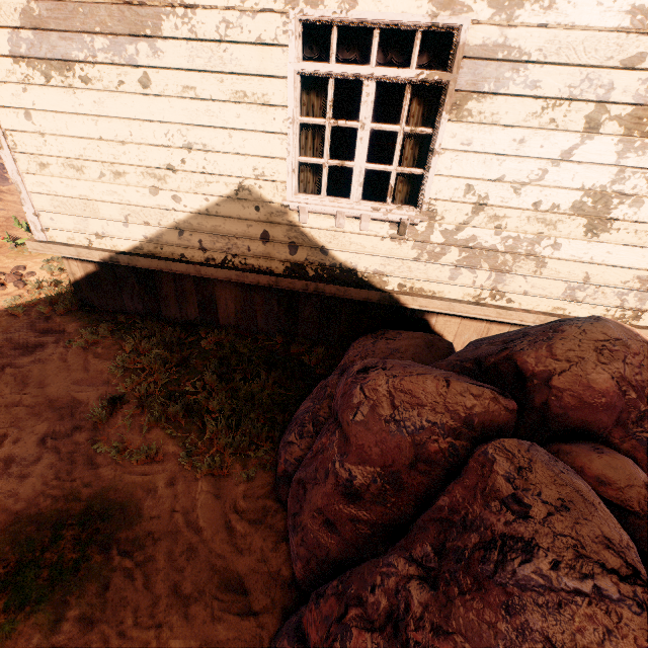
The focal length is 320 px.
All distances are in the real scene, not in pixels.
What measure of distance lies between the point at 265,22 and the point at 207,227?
76.1 inches

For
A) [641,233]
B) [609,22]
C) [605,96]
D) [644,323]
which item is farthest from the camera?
[644,323]

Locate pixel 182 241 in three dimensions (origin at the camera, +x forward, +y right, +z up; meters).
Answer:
(3.87, -1.69, 0.99)

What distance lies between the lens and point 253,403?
350 centimetres

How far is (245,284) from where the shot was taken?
4.16 metres

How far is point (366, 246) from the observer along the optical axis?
11.5 ft

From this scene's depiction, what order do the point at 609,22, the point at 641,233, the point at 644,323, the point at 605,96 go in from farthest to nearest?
the point at 644,323 > the point at 641,233 > the point at 605,96 > the point at 609,22

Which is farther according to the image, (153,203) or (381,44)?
(153,203)

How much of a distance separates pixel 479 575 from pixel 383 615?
467 mm

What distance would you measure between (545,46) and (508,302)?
2207mm

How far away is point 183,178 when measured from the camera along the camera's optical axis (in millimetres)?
3479

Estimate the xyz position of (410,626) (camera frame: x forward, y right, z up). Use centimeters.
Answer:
(122, 33, -114)

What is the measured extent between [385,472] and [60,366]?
4.00 metres

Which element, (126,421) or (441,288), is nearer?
(126,421)

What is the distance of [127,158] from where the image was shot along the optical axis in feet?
11.4

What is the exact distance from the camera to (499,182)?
300 cm

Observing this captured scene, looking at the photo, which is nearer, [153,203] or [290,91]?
[290,91]

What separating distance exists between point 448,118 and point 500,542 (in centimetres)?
306

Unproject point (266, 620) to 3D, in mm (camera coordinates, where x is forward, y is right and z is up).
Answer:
(2031, -359, -1857)

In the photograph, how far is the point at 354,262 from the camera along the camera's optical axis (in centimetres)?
364

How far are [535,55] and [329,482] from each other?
3.44 metres

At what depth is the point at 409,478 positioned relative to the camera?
65.5 inches

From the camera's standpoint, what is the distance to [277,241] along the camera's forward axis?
366 cm
